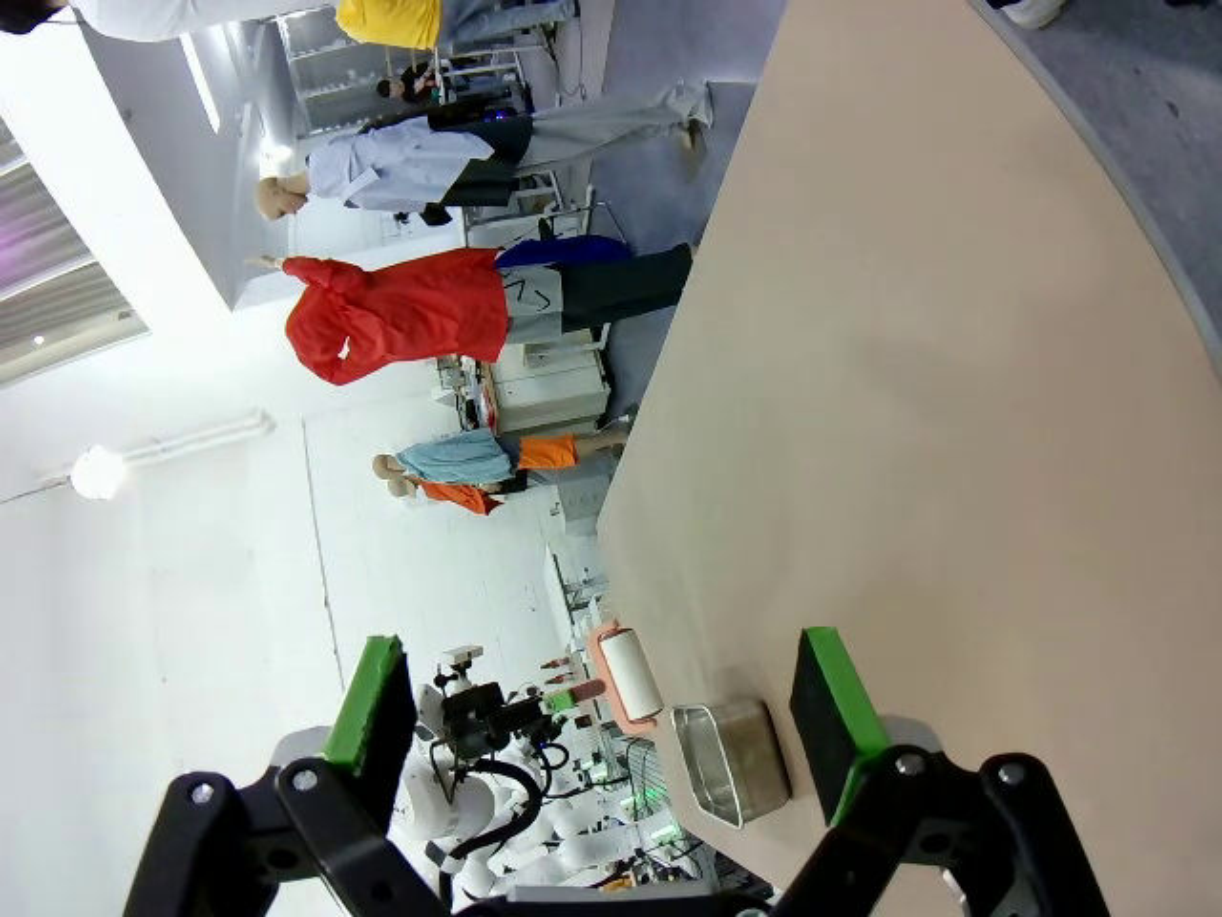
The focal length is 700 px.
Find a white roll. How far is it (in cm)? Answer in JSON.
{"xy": [625, 658], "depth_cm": 79.0}
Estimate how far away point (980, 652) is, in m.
0.303
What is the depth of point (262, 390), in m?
4.322
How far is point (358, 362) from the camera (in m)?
2.374
